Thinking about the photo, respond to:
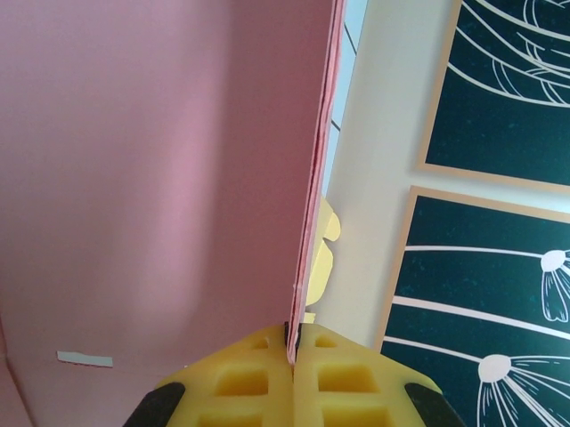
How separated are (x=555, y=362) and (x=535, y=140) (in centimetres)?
26.5

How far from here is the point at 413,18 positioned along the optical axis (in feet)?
1.530

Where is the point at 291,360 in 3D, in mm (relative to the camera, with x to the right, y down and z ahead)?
(1, 29, 71)

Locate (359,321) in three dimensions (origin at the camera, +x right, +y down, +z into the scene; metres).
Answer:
(0.104, 0.146, 0.491)

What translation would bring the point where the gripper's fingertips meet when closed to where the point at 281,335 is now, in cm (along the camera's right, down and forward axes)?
(-0.3, -0.6, -0.9)

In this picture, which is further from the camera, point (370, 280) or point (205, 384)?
point (370, 280)

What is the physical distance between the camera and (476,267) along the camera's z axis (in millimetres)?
440

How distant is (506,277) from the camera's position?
429mm

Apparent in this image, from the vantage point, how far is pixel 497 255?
43.2 cm

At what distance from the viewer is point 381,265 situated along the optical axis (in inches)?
18.91

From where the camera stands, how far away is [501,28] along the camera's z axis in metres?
0.432

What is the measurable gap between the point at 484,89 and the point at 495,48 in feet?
0.168

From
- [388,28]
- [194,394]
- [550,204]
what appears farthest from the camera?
[388,28]

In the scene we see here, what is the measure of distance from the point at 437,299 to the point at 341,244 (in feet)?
0.472

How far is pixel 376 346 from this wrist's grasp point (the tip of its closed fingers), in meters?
0.433

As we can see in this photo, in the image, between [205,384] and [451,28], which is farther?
[451,28]

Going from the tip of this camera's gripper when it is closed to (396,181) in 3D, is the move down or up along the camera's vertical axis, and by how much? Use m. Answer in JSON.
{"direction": "up", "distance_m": 0.082}

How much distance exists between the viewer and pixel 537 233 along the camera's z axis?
418 millimetres

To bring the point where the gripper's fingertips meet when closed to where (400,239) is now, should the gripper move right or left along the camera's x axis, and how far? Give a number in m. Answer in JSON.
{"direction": "right", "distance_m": 0.153}

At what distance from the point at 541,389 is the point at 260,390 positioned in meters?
0.495

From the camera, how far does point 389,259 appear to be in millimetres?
477

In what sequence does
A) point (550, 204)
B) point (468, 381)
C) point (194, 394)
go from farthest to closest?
point (468, 381) > point (550, 204) > point (194, 394)

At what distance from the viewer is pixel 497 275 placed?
432 millimetres

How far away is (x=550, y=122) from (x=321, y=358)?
48.2cm

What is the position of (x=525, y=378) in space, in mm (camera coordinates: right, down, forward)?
(291, 195, 421)

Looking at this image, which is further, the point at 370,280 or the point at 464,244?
the point at 370,280

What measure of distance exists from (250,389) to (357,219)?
0.435 m
